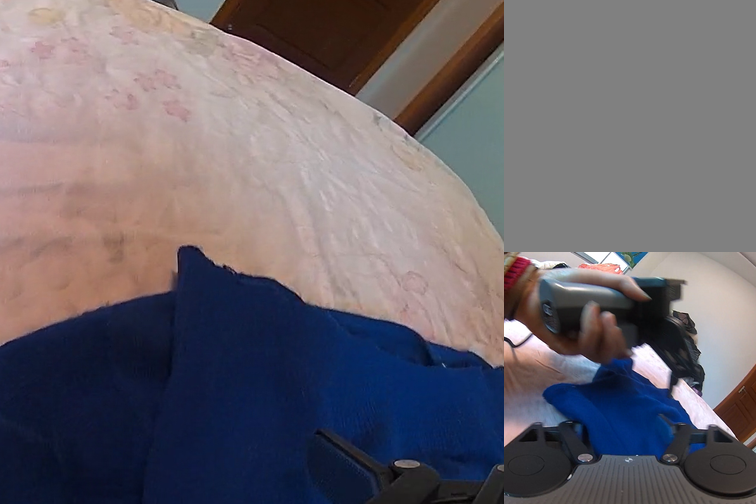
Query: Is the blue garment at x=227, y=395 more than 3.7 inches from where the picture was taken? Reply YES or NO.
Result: YES
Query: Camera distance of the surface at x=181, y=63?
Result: 15.4 inches
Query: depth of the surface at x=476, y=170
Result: 47.9 inches
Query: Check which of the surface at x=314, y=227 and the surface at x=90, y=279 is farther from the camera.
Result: the surface at x=314, y=227
